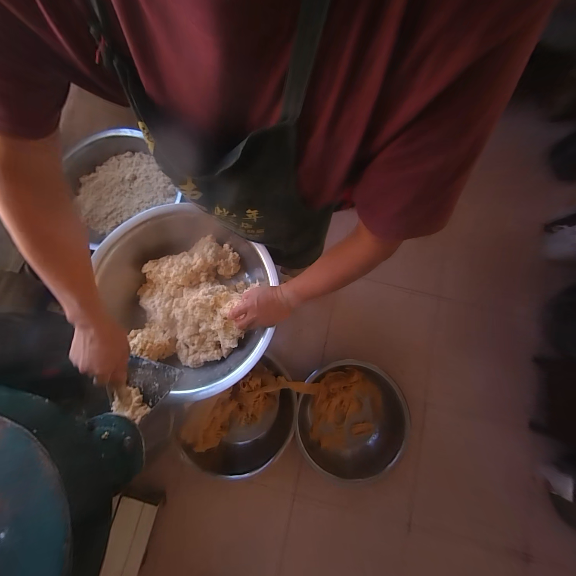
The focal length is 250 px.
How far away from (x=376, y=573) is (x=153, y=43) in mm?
1939

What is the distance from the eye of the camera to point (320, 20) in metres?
0.165

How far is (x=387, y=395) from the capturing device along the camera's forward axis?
1.245 meters

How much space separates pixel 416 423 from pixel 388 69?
1528mm

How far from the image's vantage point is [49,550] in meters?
0.237

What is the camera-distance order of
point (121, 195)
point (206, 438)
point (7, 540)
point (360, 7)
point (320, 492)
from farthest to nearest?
1. point (320, 492)
2. point (206, 438)
3. point (121, 195)
4. point (7, 540)
5. point (360, 7)

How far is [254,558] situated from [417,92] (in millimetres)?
1977

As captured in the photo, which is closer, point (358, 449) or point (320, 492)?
point (358, 449)

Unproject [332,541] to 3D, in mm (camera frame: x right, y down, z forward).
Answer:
(220, 1238, 1226)

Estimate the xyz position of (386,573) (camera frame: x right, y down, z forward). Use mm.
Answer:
(480, 1394, 1224)

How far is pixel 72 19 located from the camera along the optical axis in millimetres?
191

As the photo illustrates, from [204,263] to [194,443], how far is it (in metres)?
0.947

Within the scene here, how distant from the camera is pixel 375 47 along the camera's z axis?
17.3 centimetres

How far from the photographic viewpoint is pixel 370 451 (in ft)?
3.805

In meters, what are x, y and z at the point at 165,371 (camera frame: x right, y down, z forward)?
(-0.258, 0.175, 0.527)

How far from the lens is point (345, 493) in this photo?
1.312 meters

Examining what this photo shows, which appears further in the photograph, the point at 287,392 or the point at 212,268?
the point at 287,392

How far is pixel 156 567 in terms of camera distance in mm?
1292

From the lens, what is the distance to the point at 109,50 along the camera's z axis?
20.9 cm

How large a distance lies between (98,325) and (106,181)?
0.748m

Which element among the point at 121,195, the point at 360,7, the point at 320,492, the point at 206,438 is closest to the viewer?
the point at 360,7

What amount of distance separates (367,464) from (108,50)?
4.676ft

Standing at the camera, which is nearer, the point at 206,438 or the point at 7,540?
the point at 7,540
